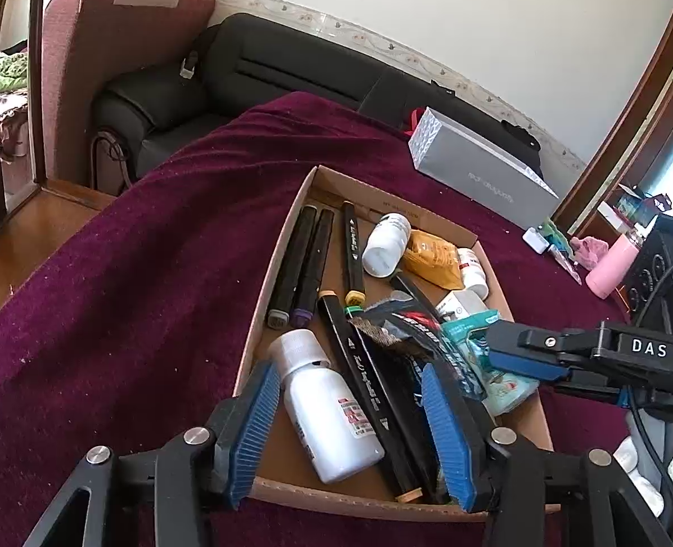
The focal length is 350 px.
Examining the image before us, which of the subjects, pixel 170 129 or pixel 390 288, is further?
pixel 170 129

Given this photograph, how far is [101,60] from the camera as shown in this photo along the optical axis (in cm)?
81.0

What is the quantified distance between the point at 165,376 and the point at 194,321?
0.041 m

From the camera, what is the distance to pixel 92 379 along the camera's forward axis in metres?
0.130

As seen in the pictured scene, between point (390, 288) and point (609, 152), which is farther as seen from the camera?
point (609, 152)

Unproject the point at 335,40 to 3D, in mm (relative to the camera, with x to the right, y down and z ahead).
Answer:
(-16, -1171, 1447)

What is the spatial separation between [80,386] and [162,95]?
1.258 meters

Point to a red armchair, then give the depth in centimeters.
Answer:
(121, 42), 84.6 centimeters

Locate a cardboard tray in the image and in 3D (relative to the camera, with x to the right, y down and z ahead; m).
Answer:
(260, 307), at (-0.040, 0.018, 0.179)

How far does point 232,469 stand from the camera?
69 mm

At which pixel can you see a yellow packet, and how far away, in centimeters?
(430, 258), 30.6 centimeters

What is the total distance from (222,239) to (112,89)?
1.178 m

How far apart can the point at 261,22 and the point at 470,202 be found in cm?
142.5

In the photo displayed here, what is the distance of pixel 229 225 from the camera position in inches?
10.43

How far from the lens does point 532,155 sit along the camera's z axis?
151.5 centimetres

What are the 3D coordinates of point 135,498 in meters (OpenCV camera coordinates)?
(-0.051, 0.055, 0.062)

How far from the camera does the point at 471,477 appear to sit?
0.064 metres

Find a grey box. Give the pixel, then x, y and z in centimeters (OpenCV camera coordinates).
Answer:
(480,171), at (25.4, -18.2, 55.5)

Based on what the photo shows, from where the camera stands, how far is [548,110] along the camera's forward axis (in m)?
1.506

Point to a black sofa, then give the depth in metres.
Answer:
(255,70), 1.325 metres

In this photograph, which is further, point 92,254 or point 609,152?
point 609,152

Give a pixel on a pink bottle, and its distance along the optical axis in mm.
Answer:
[613, 267], 541 mm

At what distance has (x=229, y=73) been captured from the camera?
4.294 feet
